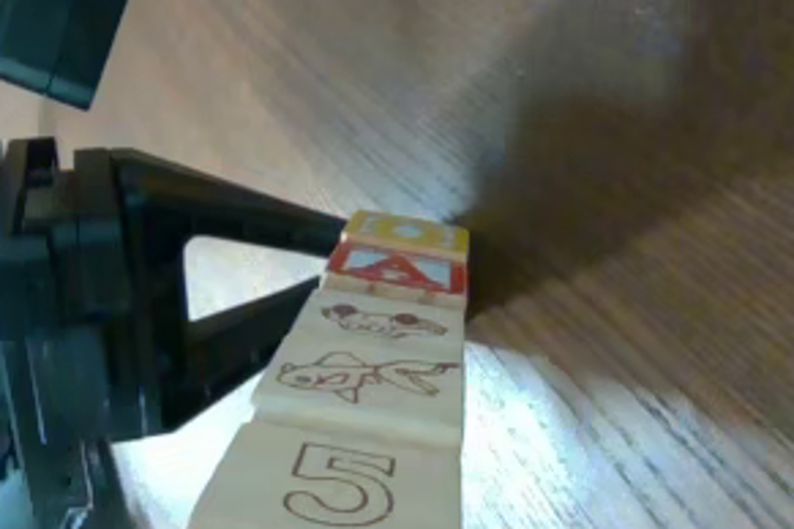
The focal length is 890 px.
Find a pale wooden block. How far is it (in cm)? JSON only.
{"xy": [388, 230], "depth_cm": 22.1}
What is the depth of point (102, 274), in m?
0.184
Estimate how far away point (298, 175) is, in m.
0.325
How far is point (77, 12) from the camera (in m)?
0.177
